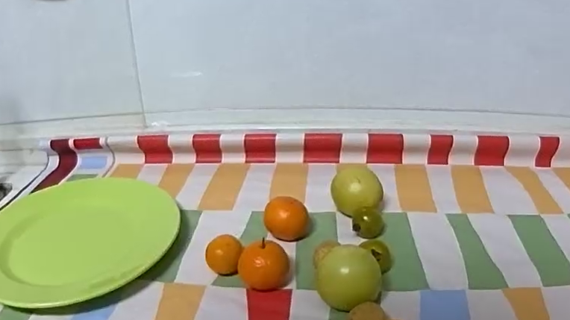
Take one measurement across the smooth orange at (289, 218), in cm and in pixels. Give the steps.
True size: about 4.1 cm
Opposite edges: (263, 218), (309, 218)
Size in pixels = 309 - 263 = 46 px
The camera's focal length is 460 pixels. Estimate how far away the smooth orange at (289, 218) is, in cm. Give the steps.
Depth = focal length * true size / size in pixels = 460 * 4.1 / 46 = 41.0 cm
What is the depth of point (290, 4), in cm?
48.8
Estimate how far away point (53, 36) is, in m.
0.524
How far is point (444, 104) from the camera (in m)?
0.529
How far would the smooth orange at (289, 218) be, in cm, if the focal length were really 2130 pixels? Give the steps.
Depth = focal length * true size / size in pixels = 2130 * 4.1 / 46 = 189.8 cm
